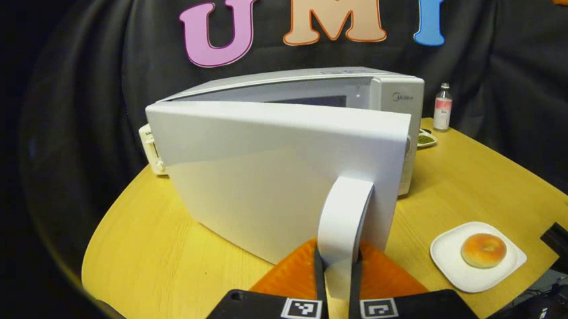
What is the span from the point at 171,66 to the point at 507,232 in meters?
1.049

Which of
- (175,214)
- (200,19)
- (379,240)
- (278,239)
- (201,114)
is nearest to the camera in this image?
(379,240)

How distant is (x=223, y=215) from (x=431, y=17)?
89.3 cm

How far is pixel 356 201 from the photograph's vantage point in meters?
0.102

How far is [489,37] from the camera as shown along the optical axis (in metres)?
0.418

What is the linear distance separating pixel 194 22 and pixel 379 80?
2.279 ft

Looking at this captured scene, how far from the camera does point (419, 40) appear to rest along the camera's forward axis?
0.528 m

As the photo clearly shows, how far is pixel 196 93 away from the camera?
10.80 inches

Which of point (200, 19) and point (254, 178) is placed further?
point (200, 19)

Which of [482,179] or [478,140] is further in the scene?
[478,140]

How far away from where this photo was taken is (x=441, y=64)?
0.560 meters

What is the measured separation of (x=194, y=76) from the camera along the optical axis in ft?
2.186

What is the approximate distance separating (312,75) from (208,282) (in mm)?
363

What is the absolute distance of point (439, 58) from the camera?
552 mm

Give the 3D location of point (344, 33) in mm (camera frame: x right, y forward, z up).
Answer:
(166, 557, 456)

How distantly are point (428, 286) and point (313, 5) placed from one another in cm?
81.1

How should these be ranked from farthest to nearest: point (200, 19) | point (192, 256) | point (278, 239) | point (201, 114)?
point (200, 19) → point (192, 256) → point (278, 239) → point (201, 114)

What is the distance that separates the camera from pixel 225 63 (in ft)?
2.085

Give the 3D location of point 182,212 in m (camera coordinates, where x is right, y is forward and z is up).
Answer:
(-0.218, 0.403, -0.124)

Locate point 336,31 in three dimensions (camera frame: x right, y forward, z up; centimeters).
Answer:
(13.8, 55.4, 45.9)

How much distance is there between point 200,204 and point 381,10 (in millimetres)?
778

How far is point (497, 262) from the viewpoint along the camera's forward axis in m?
0.148

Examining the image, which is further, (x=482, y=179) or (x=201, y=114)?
(x=482, y=179)
